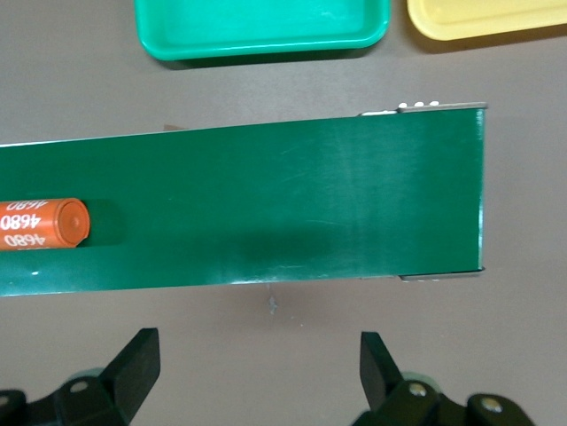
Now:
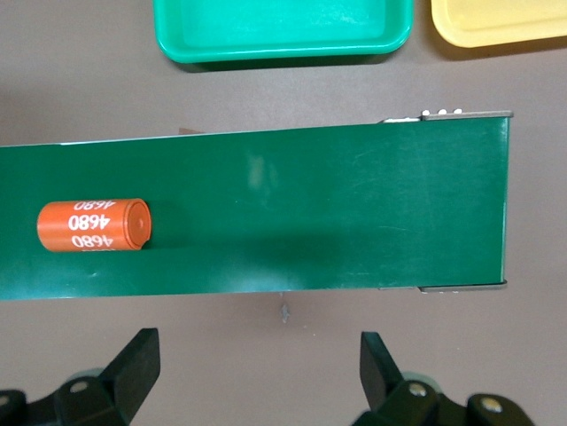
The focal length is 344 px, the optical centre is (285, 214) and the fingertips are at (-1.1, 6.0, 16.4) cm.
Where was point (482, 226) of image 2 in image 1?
[458, 216]
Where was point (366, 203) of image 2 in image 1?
[338, 196]
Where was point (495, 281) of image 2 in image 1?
[473, 269]
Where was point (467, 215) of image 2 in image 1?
[443, 205]
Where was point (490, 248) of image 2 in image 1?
[467, 237]
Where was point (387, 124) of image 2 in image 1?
[363, 117]
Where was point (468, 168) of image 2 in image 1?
[444, 159]
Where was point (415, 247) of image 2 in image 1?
[391, 237]
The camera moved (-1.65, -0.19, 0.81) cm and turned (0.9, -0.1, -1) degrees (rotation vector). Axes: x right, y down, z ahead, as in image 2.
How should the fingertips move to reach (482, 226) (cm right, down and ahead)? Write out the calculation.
Match in image 1: (458, 216)
Lens distortion: small
Corrected for the turn = (458, 216) rotated by (-0.9, 0.1, 1) degrees = (459, 224)
Shift in x = 459 - 482 = -23 px
Pixels from centre = 459 - 285 = 174 px
Depth = (focal length × move right - pixels from centre × move ahead) / shift = (344 × (-1.65) - 174 × 0.81) / (-23) = (-567.6 - 140.94) / (-23) = -708.54 / (-23) = 30.8 cm
Right of the camera ≈ 17.8 cm
Down from the camera ≈ 1.1 cm
From the fingertips = (right, down, depth) - fingertips = (17.8, 1.1, 30.8) - (-1.1, 6.0, 16.4) = (18.9, -4.9, 14.4) cm
Between the fingers? no
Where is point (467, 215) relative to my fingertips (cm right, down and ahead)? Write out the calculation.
Match in image 1: (443, 205)
Lens distortion: small
Corrected for the turn = (443, 205) rotated by (-0.9, 0.1, 1) degrees = (444, 213)
Shift in x = 444 - 467 = -23 px
Pixels from centre = 444 - 285 = 159 px
Depth = (focal length × move right - pixels from centre × move ahead) / shift = (344 × (-1.65) - 159 × 0.81) / (-23) = (-567.6 - 128.79) / (-23) = -696.39 / (-23) = 30.3 cm
Right of the camera = (x - centre x) × depth / focal length = (467 - 285) × 30.3 / 344 = 16.0 cm
Down from the camera = (y - centre y) × depth / focal length = (215 - 214) × 30.3 / 344 = 0.1 cm
From the fingertips = (right, down, depth) - fingertips = (16.0, 0.1, 30.3) - (-1.1, 6.0, 16.4) = (17.1, -5.9, 13.9) cm
Between the fingers? no
